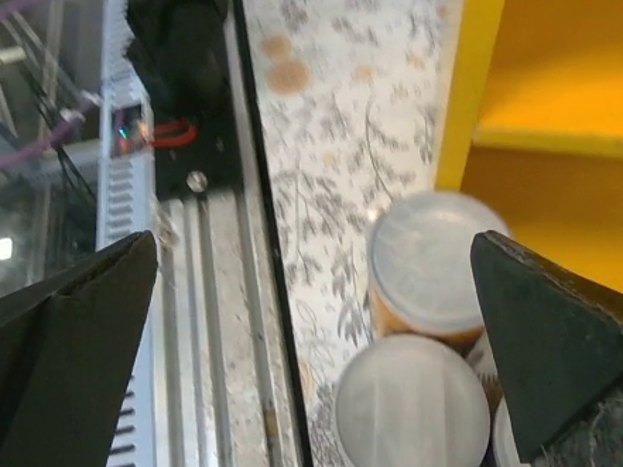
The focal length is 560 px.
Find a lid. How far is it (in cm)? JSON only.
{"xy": [411, 407], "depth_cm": 23.2}
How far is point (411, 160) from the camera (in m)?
0.438
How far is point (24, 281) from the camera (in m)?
0.422
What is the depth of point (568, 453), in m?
0.093
